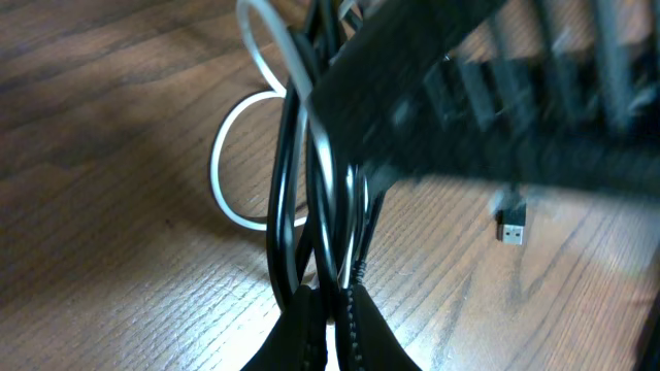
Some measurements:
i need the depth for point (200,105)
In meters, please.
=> 0.154
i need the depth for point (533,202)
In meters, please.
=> 0.250
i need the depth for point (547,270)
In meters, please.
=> 0.251
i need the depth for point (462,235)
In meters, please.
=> 0.216
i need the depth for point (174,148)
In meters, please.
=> 0.147
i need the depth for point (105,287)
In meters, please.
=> 0.132
